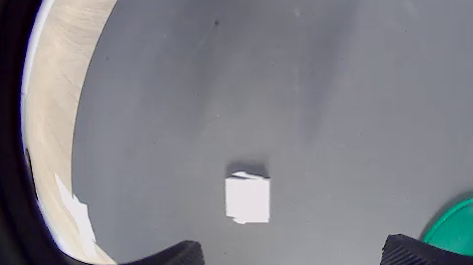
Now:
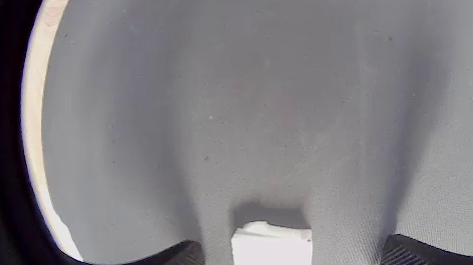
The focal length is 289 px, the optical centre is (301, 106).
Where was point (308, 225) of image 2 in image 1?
[269, 176]
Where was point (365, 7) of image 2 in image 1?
[300, 56]
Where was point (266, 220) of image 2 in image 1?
[245, 171]
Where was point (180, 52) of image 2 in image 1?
[201, 80]
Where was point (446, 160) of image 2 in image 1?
[353, 142]
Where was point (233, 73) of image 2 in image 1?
[230, 92]
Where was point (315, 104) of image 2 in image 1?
[271, 108]
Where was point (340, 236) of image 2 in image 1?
[287, 184]
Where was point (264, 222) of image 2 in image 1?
[244, 172]
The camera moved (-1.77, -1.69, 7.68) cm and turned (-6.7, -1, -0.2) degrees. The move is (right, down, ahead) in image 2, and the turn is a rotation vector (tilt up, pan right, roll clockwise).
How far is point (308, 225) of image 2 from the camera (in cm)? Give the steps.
Match in image 1: (269, 176)
Lens distortion: too large to triangulate
Depth ≈ 8.1 cm
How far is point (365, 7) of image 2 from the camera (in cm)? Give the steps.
Match in image 1: (300, 56)
Lens distortion: too large to triangulate
Depth ≈ 8.3 cm
